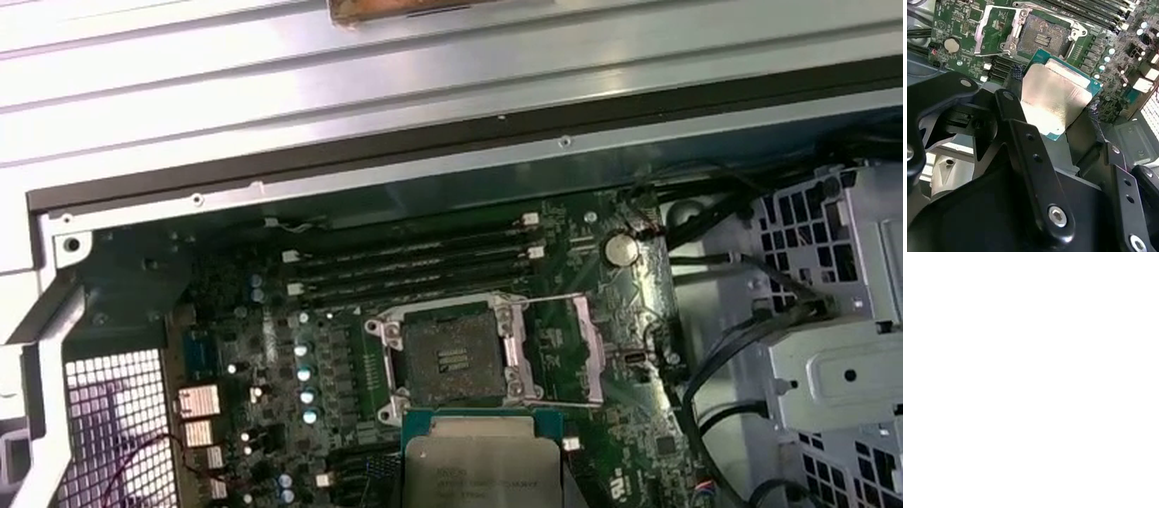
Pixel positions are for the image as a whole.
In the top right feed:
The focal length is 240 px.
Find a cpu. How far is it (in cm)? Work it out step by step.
Pixel: (1057, 98)
Edges: (1023, 77), (1079, 114)
Size in the image = √((1079 − 1023)² + (114 − 77)²) = 67 px
Real size ≈ 4.2 cm
Depth = focal length × real size ÷ size in the image = 240 × 4.2 ÷ 67 = 15.0 cm
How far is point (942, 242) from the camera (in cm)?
5.1
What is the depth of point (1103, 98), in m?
0.372
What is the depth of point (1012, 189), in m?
0.071
